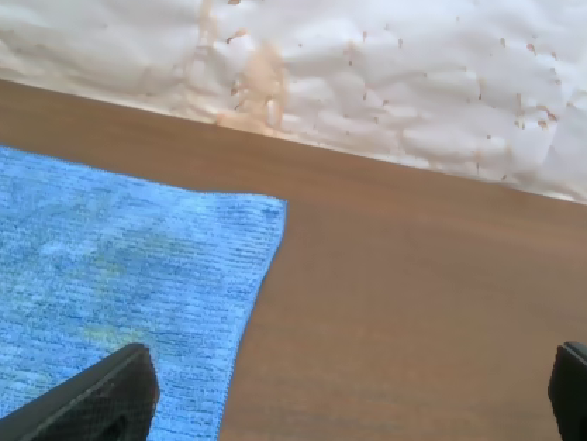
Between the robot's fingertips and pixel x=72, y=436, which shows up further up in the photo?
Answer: The robot's fingertips.
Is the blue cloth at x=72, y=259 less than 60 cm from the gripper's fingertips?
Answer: Yes.
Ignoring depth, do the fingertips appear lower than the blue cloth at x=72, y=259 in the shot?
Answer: Yes.
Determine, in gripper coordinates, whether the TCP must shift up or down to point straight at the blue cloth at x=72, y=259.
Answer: Down.
